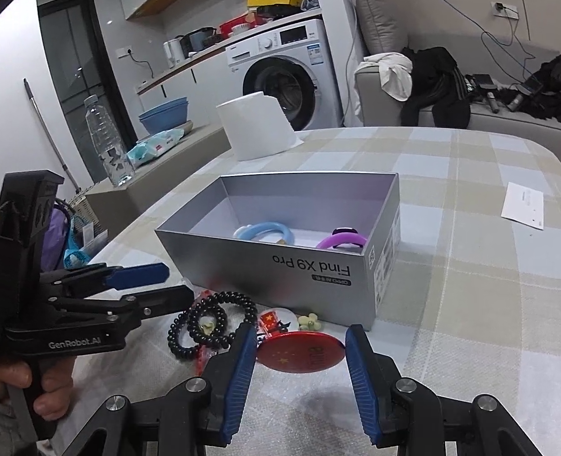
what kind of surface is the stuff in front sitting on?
a table with a checked cloth

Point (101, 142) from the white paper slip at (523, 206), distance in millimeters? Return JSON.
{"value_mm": 718}

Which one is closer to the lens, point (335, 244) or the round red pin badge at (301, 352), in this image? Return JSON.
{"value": "round red pin badge at (301, 352)"}

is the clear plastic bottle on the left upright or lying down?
It's standing upright.

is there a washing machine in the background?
Yes, there's a white front-loading one at the back.

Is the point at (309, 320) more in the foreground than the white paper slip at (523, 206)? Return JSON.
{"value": true}

